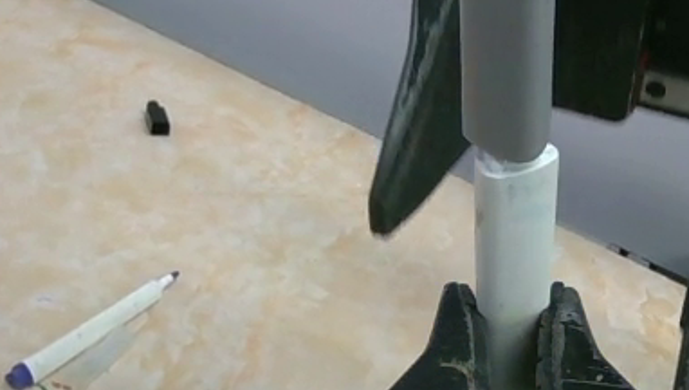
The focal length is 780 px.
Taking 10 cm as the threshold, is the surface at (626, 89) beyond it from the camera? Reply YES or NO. YES
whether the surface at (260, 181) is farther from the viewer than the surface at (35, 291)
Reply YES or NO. YES
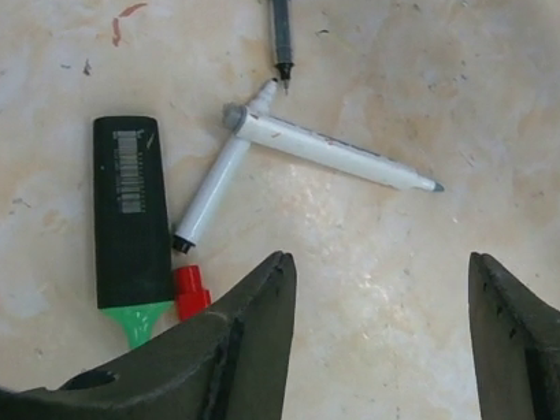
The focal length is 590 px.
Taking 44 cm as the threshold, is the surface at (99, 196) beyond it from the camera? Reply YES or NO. NO
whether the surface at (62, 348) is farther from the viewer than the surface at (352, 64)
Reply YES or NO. NO
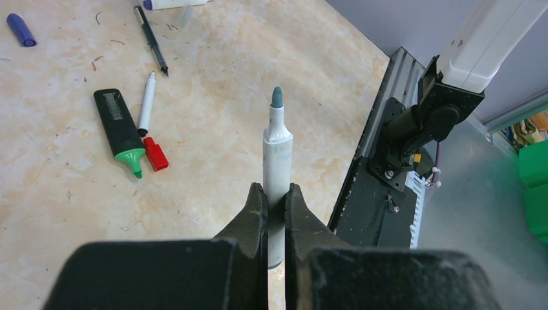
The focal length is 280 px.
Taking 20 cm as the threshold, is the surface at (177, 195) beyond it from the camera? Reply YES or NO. YES
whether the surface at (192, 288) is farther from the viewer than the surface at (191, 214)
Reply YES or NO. NO
